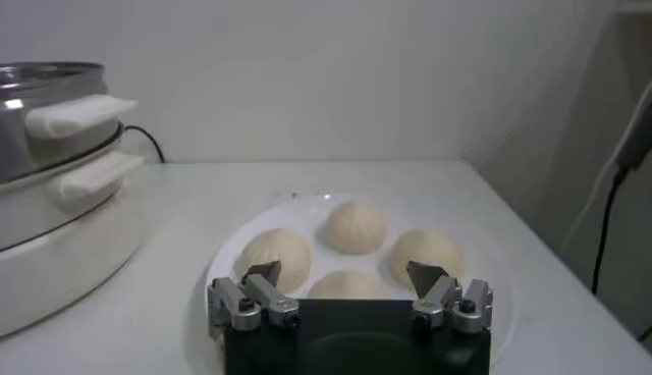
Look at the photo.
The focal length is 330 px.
Depth-wise, the surface at (108, 51) exceeds the surface at (39, 261) by 282 mm.
Depth-wise, the surface at (532, 139) exceeds the surface at (93, 115) by 303 mm.
The extra depth of the surface at (267, 140) over the surface at (87, 157) is 311 mm.
The distance from the camera to the surface at (63, 199) is 306 mm.
Going straight from the surface at (39, 261) to the surface at (93, 115) covers 145 mm.
The 3D distance between the surface at (108, 51) and the surface at (267, 140) comes to 319 mm.
The estimated distance from the surface at (532, 139) to the surface at (87, 157) is 684 mm.
